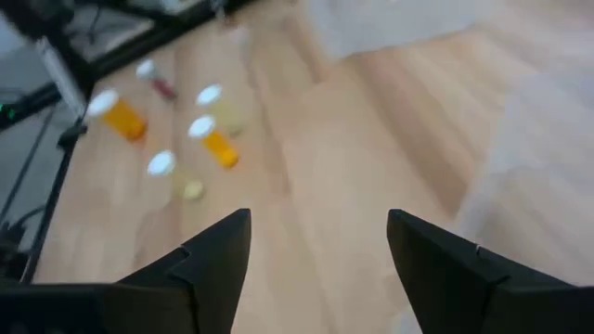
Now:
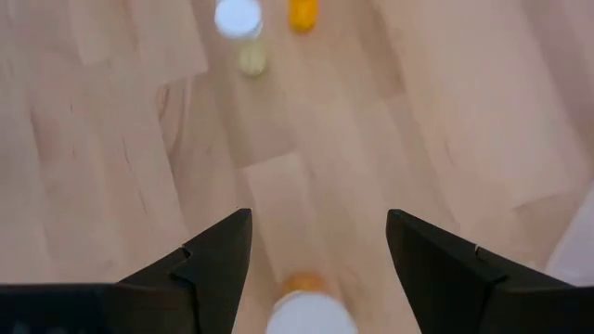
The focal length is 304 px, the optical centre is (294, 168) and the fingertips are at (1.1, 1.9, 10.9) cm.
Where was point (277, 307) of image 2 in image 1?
out of view
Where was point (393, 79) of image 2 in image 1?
[285, 187]
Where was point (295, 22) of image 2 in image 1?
[223, 163]
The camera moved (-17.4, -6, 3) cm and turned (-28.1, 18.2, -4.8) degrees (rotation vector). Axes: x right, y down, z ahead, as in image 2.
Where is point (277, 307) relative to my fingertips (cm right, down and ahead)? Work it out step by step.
In image 1: out of view, so can't triangulate
Depth ≈ 15.5 cm
Right of the camera = (x − centre x) × depth / focal length = (277 − 294) × 15.5 / 304 = -0.9 cm
Down from the camera = (y − centre y) × depth / focal length = (307 − 168) × 15.5 / 304 = 7.1 cm
Offset = (right, down, depth) − fingertips = (-0.9, 7.1, 15.5) − (1.1, 1.9, 10.9) = (-2.0, 5.2, 4.6) cm
Would closing now pinch that exact spot? no
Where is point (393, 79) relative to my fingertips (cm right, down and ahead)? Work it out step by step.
In image 1: (285, 187)
Lens distortion: small
Without the rotation = (285, 187) rotated by (28.1, -18.2, 4.8) degrees = (181, 18)
Shift in x = 181 − 393 = -212 px
Pixels from centre = 181 − 294 = -113 px
Depth = (focal length × move right − pixels from centre × move ahead) / shift = (304 × (-17.4) − (-113) × 3) / (-212) = (-5289.6 − (-339)) / (-212) = -4950.6 / (-212) = 23.4 cm
Right of the camera = (x − centre x) × depth / focal length = (393 − 294) × 23.4 / 304 = 7.6 cm
Down from the camera = (y − centre y) × depth / focal length = (79 − 168) × 23.4 / 304 = -6.9 cm
Offset = (right, down, depth) − fingertips = (7.6, -6.9, 23.4) − (1.1, 1.9, 10.9) = (6.5, -8.8, 12.5) cm
Would closing now pinch that exact spot? no
